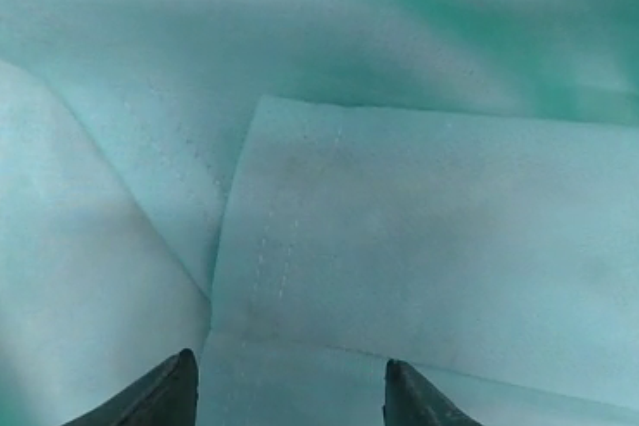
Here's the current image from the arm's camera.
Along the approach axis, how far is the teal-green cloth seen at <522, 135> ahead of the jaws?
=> Approx. 40 mm.
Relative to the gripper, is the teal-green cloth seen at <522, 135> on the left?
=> No.
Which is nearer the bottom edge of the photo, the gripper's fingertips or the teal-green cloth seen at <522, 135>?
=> The gripper's fingertips.
